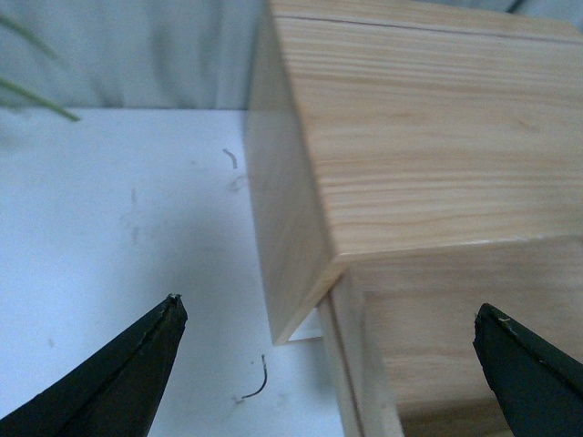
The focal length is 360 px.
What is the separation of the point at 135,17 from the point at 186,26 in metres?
0.05

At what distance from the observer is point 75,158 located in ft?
1.41

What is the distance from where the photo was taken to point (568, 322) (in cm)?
31.1

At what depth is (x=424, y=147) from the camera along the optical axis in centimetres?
24.1

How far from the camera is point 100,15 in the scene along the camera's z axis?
0.38 m

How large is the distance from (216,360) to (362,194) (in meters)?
0.23

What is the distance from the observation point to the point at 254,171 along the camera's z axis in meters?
0.40

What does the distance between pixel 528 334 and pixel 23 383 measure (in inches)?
14.67

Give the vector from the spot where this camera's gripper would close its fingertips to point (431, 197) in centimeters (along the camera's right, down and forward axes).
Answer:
(7.5, -3.7, 11.6)

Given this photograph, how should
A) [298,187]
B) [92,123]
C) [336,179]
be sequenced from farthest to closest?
[92,123] > [298,187] > [336,179]

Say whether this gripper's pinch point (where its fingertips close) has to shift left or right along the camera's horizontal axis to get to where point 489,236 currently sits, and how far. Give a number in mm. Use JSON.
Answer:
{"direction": "right", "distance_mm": 107}

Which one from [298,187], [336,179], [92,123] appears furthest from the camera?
[92,123]

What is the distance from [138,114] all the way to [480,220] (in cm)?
44.5

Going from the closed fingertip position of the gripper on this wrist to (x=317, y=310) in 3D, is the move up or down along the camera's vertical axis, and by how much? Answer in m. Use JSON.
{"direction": "down", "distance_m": 0.042}

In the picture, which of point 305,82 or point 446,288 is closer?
point 305,82

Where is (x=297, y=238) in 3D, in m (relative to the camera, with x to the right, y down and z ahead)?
(0.004, 0.010, 0.250)

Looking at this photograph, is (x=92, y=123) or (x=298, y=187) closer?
(x=298, y=187)

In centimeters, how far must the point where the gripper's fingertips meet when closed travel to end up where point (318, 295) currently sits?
13.9

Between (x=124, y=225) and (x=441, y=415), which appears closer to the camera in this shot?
(x=441, y=415)

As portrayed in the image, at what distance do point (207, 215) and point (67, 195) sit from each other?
0.507 ft

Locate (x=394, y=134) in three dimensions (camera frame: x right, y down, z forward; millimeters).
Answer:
(69, -60, 243)

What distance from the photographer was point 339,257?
0.613ft

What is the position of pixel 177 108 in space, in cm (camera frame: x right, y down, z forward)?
(-16.0, -16.1, 50.6)

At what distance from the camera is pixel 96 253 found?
375mm

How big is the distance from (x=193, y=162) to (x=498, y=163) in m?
0.35

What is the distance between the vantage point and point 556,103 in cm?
31.2

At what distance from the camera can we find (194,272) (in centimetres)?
38.7
